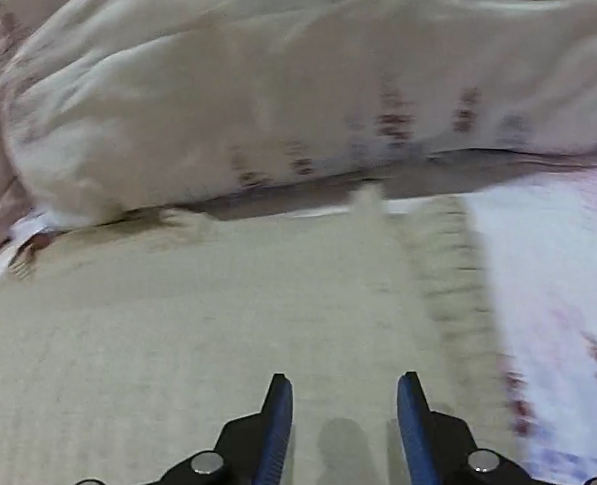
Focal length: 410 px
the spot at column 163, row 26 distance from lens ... 19.5 centimetres.
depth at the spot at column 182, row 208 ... 29.1 centimetres.
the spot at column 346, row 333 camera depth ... 16.9 centimetres.
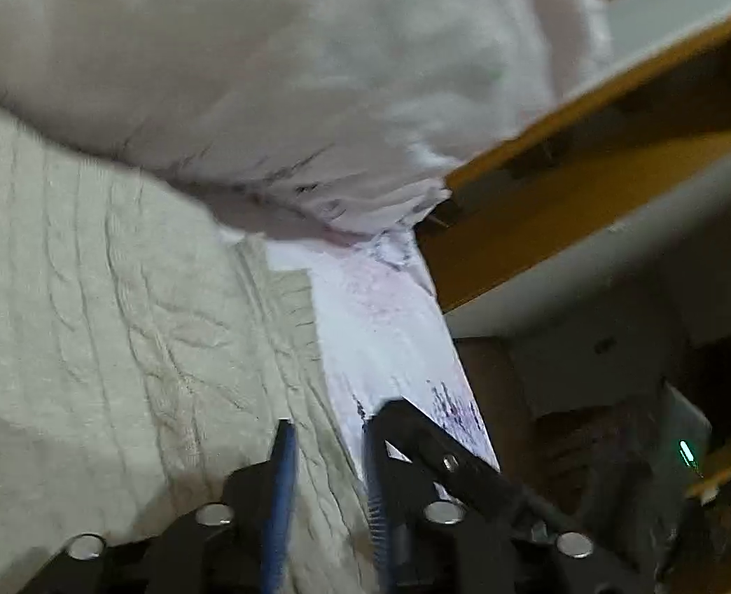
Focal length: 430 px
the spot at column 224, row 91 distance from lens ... 17.8 centimetres.
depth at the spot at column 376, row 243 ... 45.1 centimetres.
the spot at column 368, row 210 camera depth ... 37.0 centimetres.
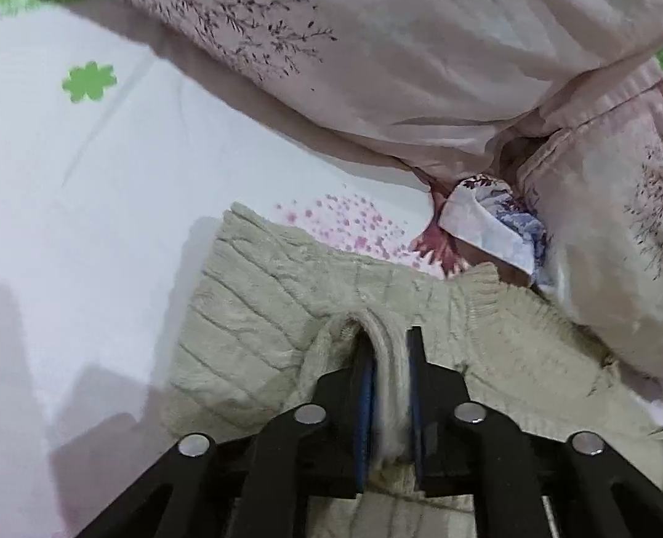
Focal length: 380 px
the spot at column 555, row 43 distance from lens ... 12.6 centimetres.
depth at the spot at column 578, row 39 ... 12.2 centimetres.
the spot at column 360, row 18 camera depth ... 11.7 centimetres.
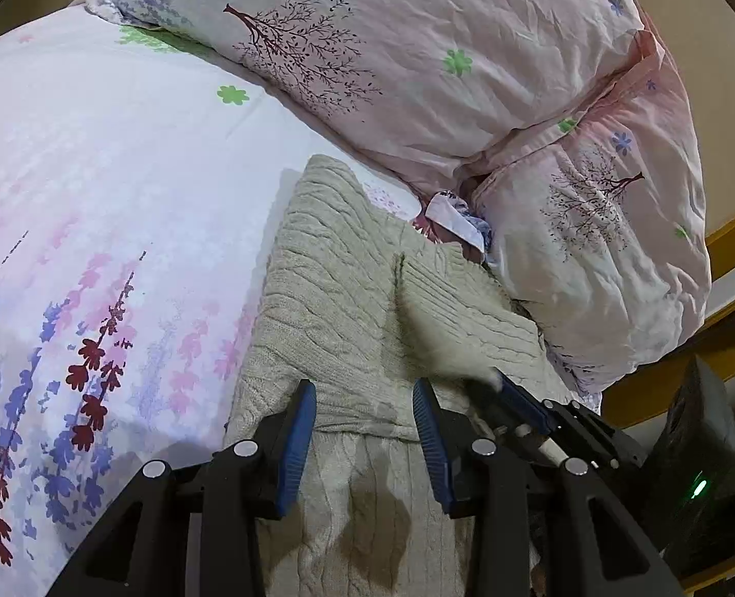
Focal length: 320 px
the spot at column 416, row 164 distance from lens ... 26.1 centimetres.
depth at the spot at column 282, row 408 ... 10.6 centimetres.
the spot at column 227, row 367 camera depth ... 10.9 centimetres.
